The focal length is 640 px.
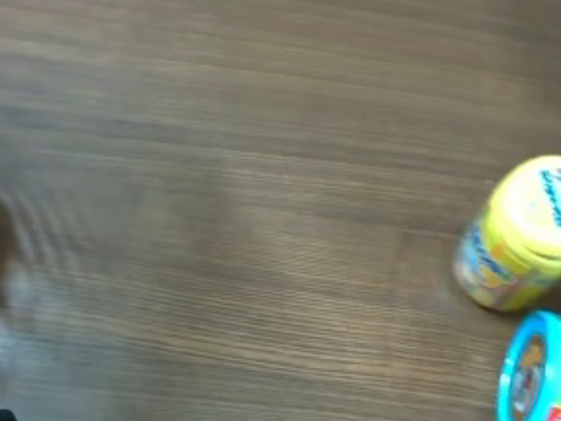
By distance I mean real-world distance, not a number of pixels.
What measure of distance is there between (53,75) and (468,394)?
33.9cm

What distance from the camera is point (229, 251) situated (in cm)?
39.3

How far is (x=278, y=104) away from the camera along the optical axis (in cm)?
44.6

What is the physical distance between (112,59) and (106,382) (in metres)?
0.224

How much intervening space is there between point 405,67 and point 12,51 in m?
0.276

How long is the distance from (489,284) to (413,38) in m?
0.216

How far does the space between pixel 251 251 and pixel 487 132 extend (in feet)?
0.632

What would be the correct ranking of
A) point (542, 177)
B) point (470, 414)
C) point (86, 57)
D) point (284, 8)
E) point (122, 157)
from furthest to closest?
point (284, 8)
point (86, 57)
point (122, 157)
point (470, 414)
point (542, 177)

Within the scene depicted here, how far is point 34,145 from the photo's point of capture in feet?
1.381

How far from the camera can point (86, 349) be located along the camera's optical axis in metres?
0.362

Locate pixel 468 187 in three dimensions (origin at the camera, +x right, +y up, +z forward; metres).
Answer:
(0.128, 0.016, 0.422)

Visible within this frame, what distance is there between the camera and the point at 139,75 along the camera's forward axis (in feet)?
1.479

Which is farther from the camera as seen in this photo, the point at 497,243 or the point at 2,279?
the point at 2,279

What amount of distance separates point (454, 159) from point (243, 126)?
147 millimetres

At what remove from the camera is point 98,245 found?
39.1cm

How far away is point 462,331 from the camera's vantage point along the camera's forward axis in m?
0.375

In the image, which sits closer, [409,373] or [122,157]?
[409,373]

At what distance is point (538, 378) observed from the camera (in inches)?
12.04

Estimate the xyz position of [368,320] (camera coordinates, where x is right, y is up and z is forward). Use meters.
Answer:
(0.053, -0.066, 0.376)

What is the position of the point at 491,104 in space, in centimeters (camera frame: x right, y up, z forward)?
(15.6, 7.8, 45.6)

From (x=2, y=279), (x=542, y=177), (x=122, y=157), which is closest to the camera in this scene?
(x=542, y=177)

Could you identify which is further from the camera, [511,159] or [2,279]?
[511,159]

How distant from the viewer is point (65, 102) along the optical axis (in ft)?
1.434
